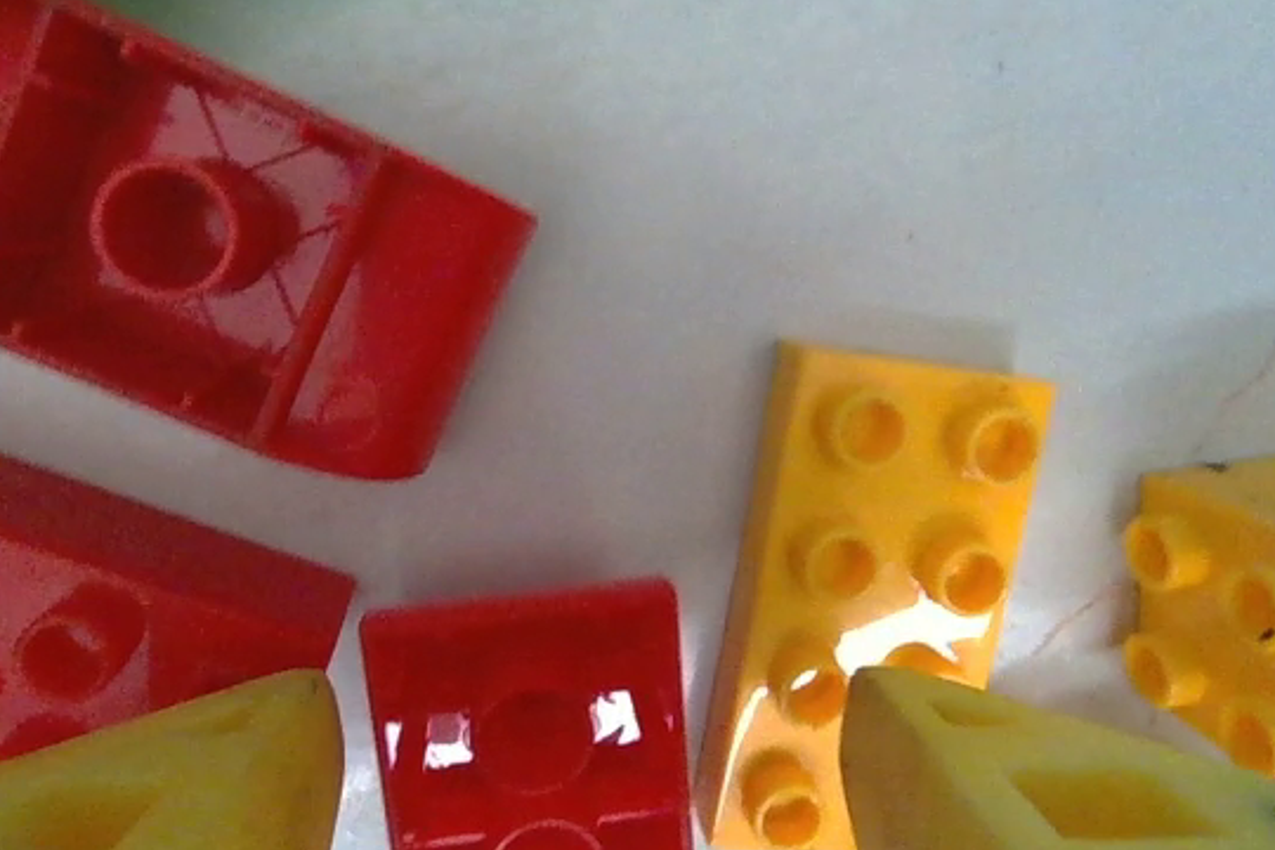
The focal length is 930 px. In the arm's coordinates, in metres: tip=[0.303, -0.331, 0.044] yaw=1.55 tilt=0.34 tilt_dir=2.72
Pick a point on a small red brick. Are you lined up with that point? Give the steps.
Small red brick: at (527, 752)
Spot straight below the gripper: (585, 699)
Error right in the image ≈ -0.006 m
Error up in the image ≈ -0.005 m
Image right, in the arm's axes = (cos(yaw), sin(yaw)) = (cos(1.55), sin(1.55)) = (0.021, 1.000)
Image up, in the arm's axes = (-sin(yaw), cos(yaw)) = (-1.000, 0.021)
Move = error right × image right + error up × image up = -0.006 × (0.021, 1.000) + (-0.005) × (-1.000, 0.021) = (0.005, -0.006) m
New position = tip + move = (0.303, -0.331) + (0.005, -0.006) = (0.308, -0.337) m
Distance to move = √(0.005² + (-0.006)²) = 0.008 m
Lined up (within 0.02 m)? 0.008 < 0.02, so yes
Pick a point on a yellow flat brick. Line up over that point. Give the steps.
Yellow flat brick: at (874, 574)
Spot straight below the gripper: (585, 699)
Error right in the image ≈ 0.036 m
Error up in the image ≈ 0.008 m
Image right, in the arm's axes = (cos(yaw), sin(yaw)) = (cos(1.55), sin(1.55)) = (0.021, 1.000)
Image up, in the arm's axes = (-sin(yaw), cos(yaw)) = (-1.000, 0.021)
Move = error right × image right + error up × image up = 0.036 × (0.021, 1.000) + 0.008 × (-1.000, 0.021) = (-0.007, 0.036) m
New position = tip + move = (0.303, -0.331) + (-0.007, 0.036) = (0.296, -0.295) m
Distance to move = √((-0.007)² + 0.036²) = 0.037 m
Already lined up (within 0.02 m)? 0.037 ≥ 0.02, so no
